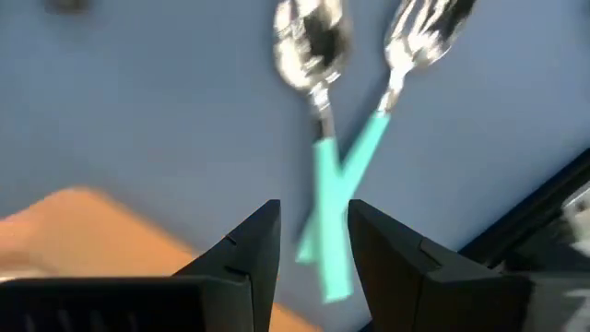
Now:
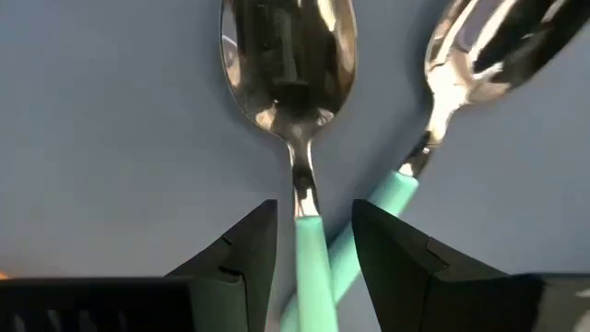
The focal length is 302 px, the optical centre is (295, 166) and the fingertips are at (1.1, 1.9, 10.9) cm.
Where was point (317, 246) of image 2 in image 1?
[329, 159]
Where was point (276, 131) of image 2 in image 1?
[302, 86]
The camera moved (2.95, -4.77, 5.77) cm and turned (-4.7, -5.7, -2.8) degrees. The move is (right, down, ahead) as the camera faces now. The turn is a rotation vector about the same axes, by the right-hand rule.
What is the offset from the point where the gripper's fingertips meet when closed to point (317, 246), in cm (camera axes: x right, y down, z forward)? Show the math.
Same point in image 1: (329, 159)
Lens distortion: small
Corrected for the turn = (329, 159) rotated by (4.7, 5.7, 2.8) degrees = (361, 136)
Shift in y = 136 - 246 = -110 px
Pixels from centre = 136 - 166 = -30 px
Depth = (focal length × move down - pixels from centre × move ahead) / shift = (302 × (-4.77) - (-30) × 5.77) / (-110) = (-1440.54 - (-173.1)) / (-110) = -1267.44 / (-110) = 11.5 cm
Right of the camera = (x - centre x) × depth / focal length = (317 - 295) × 11.5 / 302 = 0.8 cm
Down from the camera = (y - centre y) × depth / focal length = (246 - 166) × 11.5 / 302 = 3.0 cm
Offset = (right, down, depth) - fingertips = (0.8, 3.0, 11.5) - (1.1, 1.9, 10.9) = (-0.3, 1.1, 0.6) cm
Between the fingers? maybe
